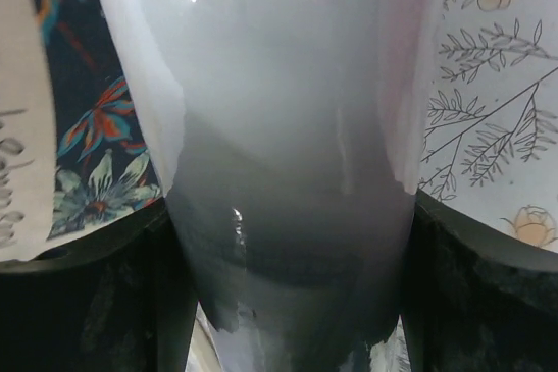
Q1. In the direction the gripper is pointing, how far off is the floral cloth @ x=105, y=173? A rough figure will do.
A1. It's 2 in.

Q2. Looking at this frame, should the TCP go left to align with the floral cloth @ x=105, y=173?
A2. Yep.

